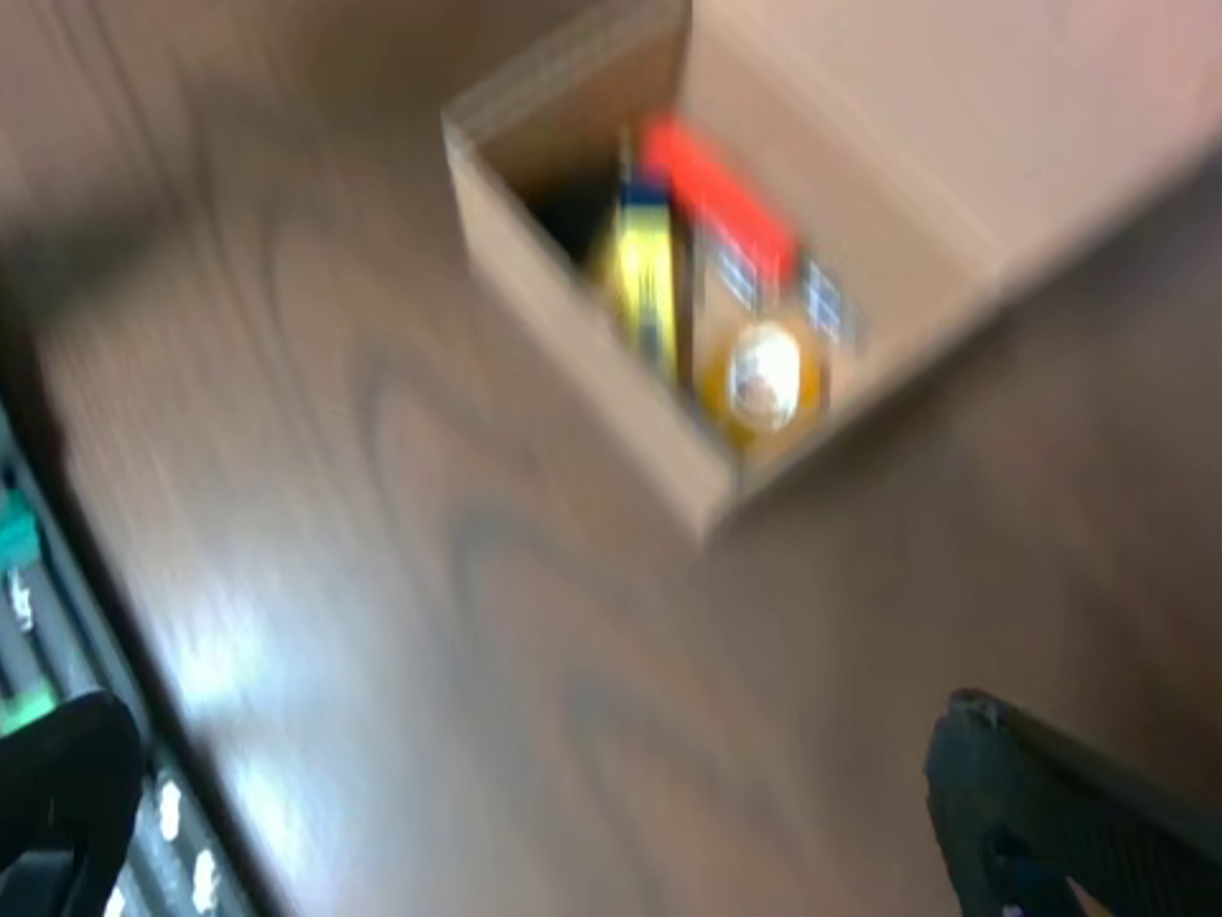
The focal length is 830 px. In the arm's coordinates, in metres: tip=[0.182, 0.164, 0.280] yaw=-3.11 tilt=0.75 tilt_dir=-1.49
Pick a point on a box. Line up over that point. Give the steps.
Box: pixel (955, 131)
Spot straight below the gripper: (550, 736)
Offset right in the picture ≈ 0.169 m
Offset up in the picture ≈ 0.238 m
Picture right, in the arm's axes = (cos(yaw), sin(yaw)) = (cos(-3.11), sin(-3.11)) = (-1.000, -0.032)
Picture up, in the arm's axes = (-sin(yaw), cos(yaw)) = (0.032, -1.000)
Move = offset right * picture right + offset up * picture up = 0.169 * (-1.000, -0.032) + 0.238 * (0.032, -1.000) = (-0.161, -0.243) m
Goal = tip + move = (0.182, 0.164) + (-0.161, -0.243) = (0.021, -0.079) m
Distance to move = sqrt((-0.161)^2 + (-0.243)^2) = 0.291 m
Lined up to begin with (within 0.02 m)? 0.291 >= 0.02, so no
